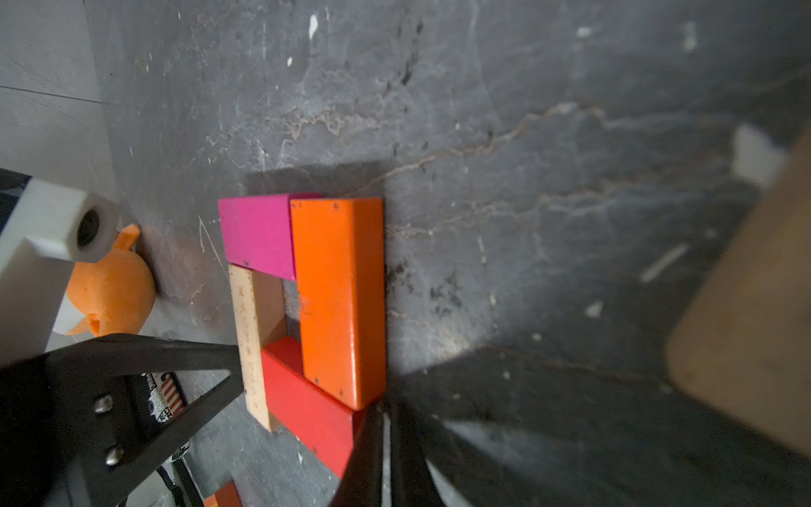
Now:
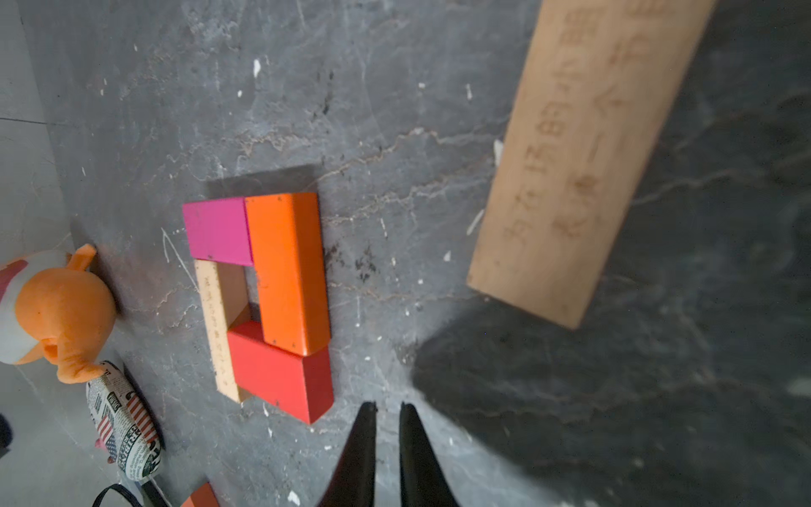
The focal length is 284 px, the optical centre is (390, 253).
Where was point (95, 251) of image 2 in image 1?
[139, 231]
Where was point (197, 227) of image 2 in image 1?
[232, 222]
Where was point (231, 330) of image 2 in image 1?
[265, 350]
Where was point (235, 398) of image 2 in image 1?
[265, 425]
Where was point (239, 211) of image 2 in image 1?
[282, 212]
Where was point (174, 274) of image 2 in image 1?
[209, 266]
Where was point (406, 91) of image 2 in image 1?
[551, 44]
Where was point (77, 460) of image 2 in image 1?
hidden
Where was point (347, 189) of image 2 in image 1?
[428, 191]
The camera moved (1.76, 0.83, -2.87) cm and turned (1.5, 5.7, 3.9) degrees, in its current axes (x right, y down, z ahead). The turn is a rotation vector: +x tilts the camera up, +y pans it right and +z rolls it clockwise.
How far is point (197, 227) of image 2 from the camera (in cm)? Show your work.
In image 1: (232, 222)
Lens distortion: small
Without the rotation = (232, 222) rotated by (-1.5, -5.7, -3.9) degrees = (191, 240)
Disparity in y = 240 − 227 = 13 px
Pixels from centre = 240 − 253 = -13 px
Depth = (focal length × move down − pixels from centre × move ahead) ÷ disparity = (284 × 0.83 − (-13) × (-2.87)) ÷ 13 = (235.72 − 37.31) ÷ 13 = 198.41 ÷ 13 = 15.3 cm
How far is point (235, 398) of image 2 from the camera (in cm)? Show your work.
In image 1: (265, 425)
Lens distortion: small, but non-square pixels can throw off triangulation
Estimated depth ≈ 15.9 cm
